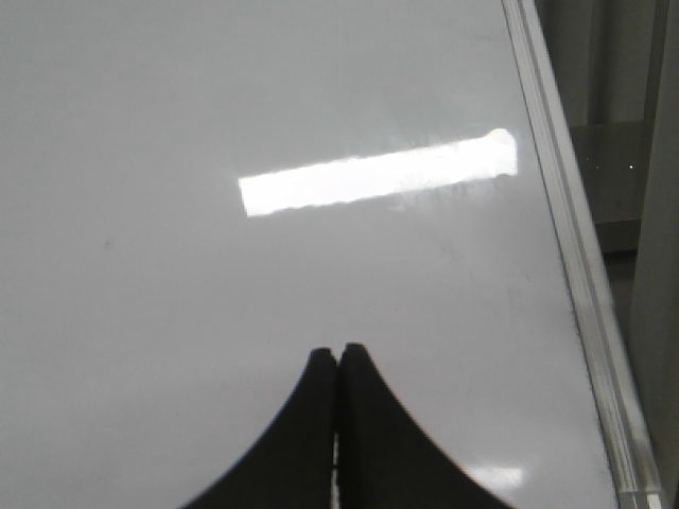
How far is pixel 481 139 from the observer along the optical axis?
1.040 feet

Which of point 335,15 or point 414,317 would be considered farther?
point 335,15

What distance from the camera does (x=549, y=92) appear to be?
12.84 inches

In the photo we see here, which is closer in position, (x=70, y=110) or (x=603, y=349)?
(x=603, y=349)

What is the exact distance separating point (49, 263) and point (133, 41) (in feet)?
0.520

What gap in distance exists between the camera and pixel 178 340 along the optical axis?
0.908 ft

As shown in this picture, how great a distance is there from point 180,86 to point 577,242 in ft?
0.848

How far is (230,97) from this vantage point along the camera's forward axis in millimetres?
332

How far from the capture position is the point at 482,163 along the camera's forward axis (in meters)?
0.310

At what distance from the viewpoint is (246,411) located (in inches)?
10.33

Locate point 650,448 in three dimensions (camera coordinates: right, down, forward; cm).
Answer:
(14.2, 9.4, 24.2)

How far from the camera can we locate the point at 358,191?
305mm

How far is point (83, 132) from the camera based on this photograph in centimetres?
32.6

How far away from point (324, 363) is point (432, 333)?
0.582 feet

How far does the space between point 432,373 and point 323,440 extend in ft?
0.646

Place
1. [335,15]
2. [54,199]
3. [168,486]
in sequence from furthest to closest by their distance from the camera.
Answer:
[335,15] > [54,199] > [168,486]

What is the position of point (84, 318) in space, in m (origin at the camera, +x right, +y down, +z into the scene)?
(-0.139, 0.040, 0.281)

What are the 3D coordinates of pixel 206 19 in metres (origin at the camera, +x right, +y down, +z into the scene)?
(-0.093, -0.152, 0.356)

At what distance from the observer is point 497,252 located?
0.288 m

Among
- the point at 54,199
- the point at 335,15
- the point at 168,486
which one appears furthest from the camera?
the point at 335,15

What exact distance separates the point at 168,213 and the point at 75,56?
0.453ft

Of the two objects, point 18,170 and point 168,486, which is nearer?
point 168,486

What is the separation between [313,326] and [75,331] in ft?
0.415
